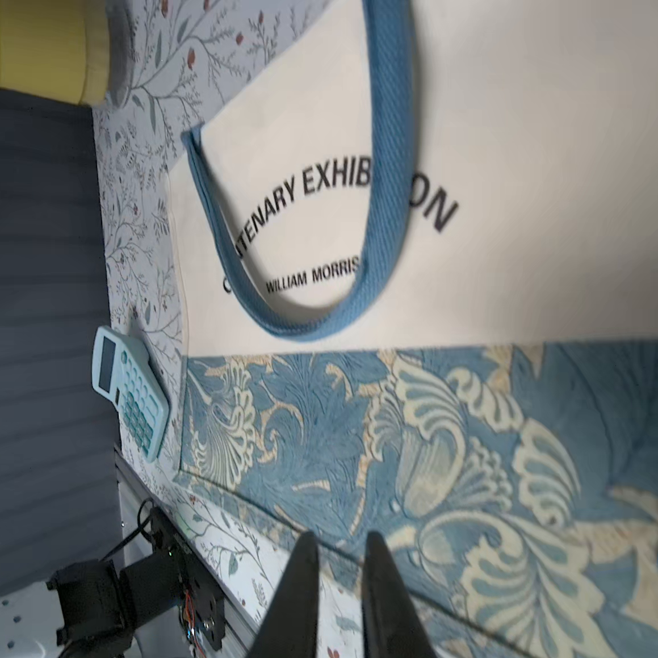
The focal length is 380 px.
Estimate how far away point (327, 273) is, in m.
0.213
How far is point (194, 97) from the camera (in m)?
0.324
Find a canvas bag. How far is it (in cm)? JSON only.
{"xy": [440, 417], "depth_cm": 17.1}
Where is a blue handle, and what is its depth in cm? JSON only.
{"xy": [384, 29], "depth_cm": 14.5}
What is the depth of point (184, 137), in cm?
33.1
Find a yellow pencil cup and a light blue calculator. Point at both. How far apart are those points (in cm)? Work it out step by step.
Yellow pencil cup: pixel (28, 46), depth ≈ 35.3 cm
Light blue calculator: pixel (122, 379), depth ≈ 49.1 cm
Offset across the image ≈ 30.3 cm
Depth offset = 49.1 − 35.3 = 13.8 cm
Total distance = √(offset across the image² + depth offset²) = √(30.3² + 13.8²) = 33.3 cm
